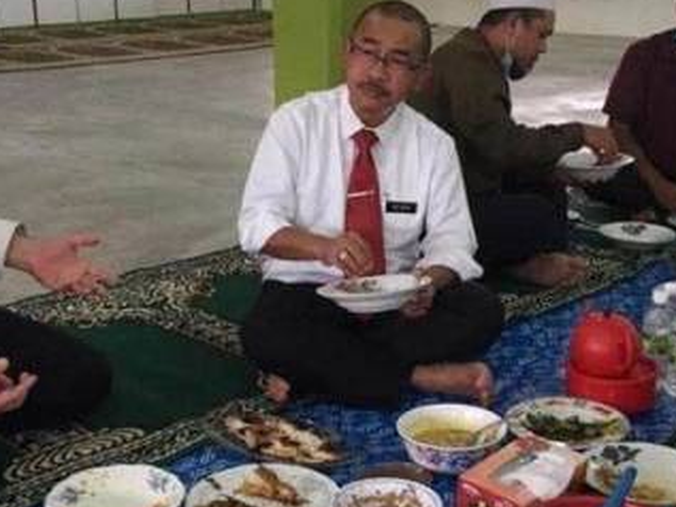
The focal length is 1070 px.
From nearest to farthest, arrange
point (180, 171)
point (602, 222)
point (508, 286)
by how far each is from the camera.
point (508, 286) → point (602, 222) → point (180, 171)

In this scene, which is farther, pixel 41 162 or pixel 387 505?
pixel 41 162

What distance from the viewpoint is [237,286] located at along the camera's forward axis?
3156 millimetres

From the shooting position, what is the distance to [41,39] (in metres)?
9.62

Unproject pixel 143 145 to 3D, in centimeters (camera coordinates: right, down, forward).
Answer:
(-95, -53, 524)

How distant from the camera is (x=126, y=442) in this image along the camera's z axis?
7.06ft

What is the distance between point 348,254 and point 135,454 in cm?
58

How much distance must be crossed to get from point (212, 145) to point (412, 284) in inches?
125

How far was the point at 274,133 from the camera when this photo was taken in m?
2.33

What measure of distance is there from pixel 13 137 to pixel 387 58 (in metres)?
3.63

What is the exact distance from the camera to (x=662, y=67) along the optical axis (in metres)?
3.55

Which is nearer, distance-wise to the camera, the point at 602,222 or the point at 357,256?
the point at 357,256

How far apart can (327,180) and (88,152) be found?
2968 mm

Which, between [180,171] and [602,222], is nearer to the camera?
[602,222]

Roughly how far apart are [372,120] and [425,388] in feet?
1.95

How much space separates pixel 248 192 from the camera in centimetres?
234

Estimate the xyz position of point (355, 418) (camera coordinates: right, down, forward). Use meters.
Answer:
(0.04, 0.35, 2.27)

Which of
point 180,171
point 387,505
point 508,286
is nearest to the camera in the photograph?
point 387,505

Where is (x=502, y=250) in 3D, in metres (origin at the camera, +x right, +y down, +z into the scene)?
(0.48, -0.01, 3.11)

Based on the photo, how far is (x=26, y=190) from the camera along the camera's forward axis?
14.3ft

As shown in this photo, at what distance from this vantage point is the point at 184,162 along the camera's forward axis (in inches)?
192

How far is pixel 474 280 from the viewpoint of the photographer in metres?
2.75

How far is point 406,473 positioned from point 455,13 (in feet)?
35.0
